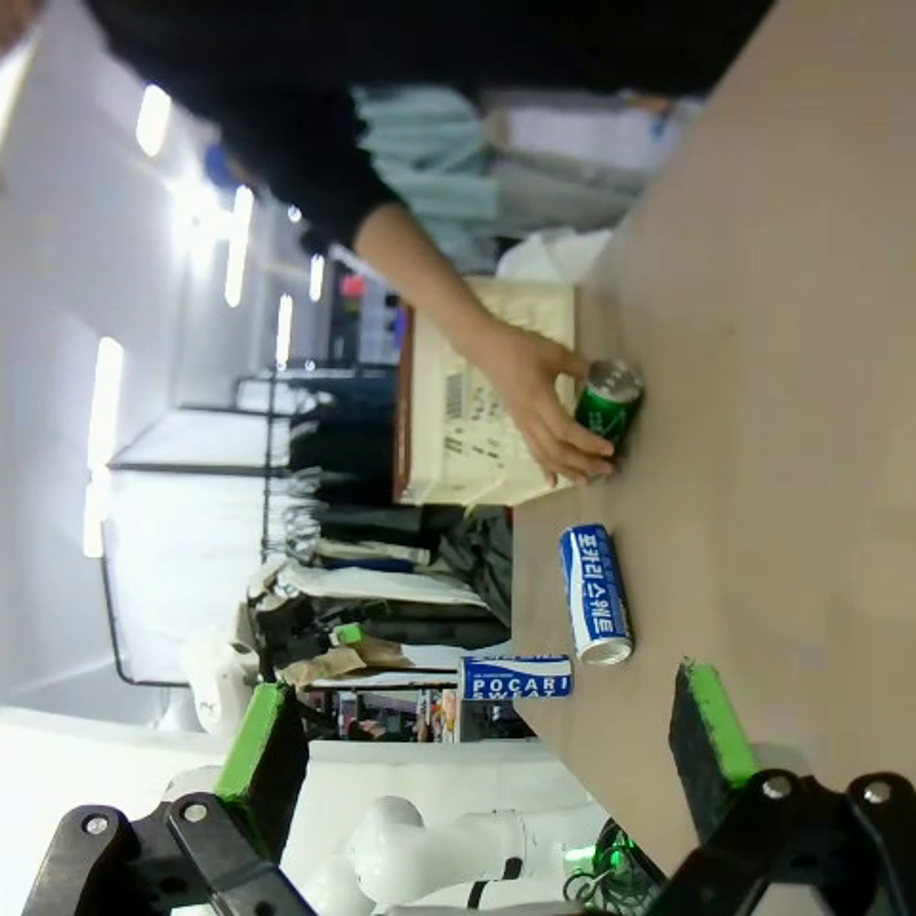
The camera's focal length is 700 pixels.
- Does the width of the green can at (607, 405) exceed 2.4 centimetres?
- Yep.
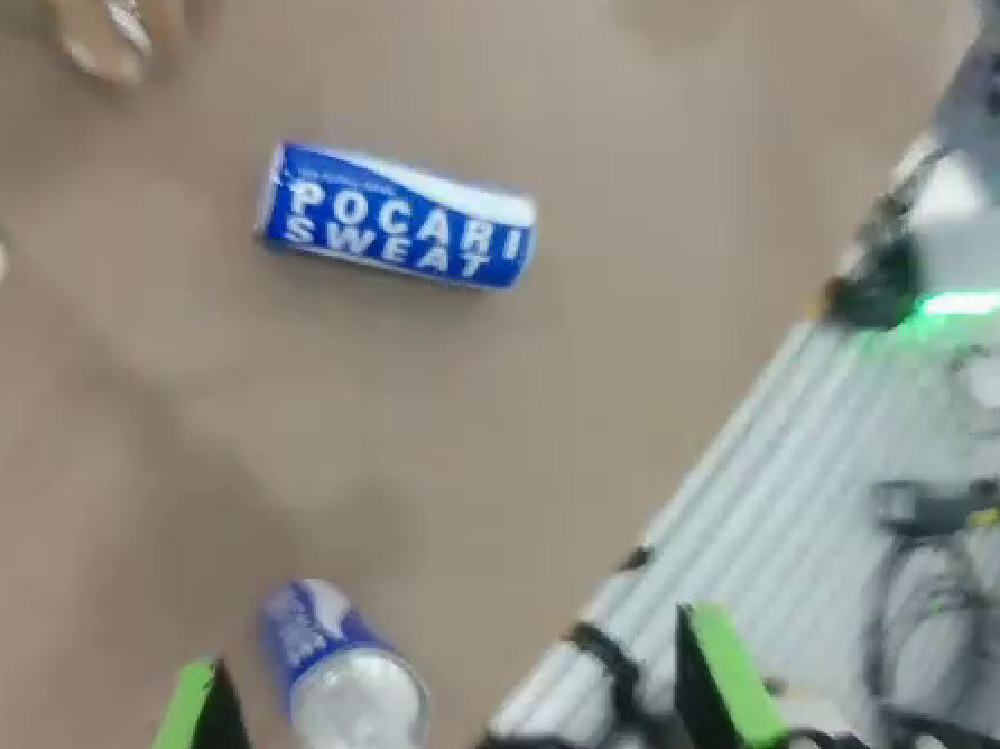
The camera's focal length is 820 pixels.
- Does the width of the can at (348, 207) exceed 7 centimetres?
- Nope.
